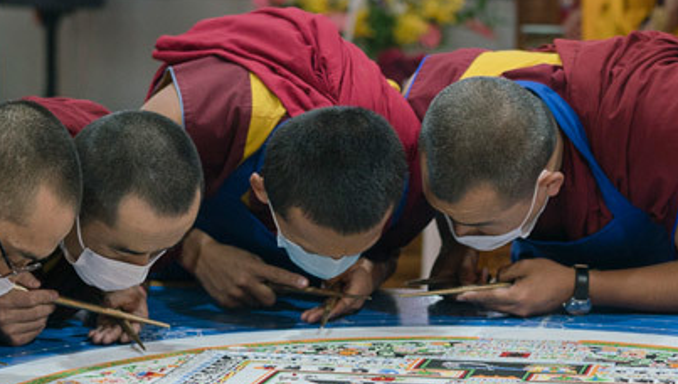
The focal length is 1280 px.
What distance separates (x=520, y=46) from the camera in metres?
5.99

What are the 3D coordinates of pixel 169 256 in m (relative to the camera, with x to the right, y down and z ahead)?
(-0.40, 0.15, 2.98)

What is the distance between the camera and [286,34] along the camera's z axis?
9.92 ft

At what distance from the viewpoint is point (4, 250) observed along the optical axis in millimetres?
2253

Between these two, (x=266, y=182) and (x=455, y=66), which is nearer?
(x=266, y=182)

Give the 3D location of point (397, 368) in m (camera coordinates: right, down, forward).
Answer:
(0.10, 0.31, 2.25)

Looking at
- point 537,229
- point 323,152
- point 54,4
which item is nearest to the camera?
point 323,152

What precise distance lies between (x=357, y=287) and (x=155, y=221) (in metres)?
0.62

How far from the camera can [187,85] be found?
281 centimetres

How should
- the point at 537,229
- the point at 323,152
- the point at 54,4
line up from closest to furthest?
the point at 323,152, the point at 537,229, the point at 54,4

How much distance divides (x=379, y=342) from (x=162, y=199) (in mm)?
507

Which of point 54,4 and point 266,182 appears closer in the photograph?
point 266,182

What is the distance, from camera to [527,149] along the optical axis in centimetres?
257

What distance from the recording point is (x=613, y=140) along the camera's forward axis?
108 inches

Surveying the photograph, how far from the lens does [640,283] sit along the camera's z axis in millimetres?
2760

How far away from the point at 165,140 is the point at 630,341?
965 mm

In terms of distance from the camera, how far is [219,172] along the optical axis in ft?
9.20

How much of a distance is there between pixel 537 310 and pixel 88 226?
0.97 m

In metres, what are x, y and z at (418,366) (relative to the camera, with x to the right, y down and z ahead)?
(0.14, 0.31, 2.27)

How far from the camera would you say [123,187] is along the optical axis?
2343 mm

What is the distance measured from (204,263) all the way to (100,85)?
13.5ft

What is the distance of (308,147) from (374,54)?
346 centimetres
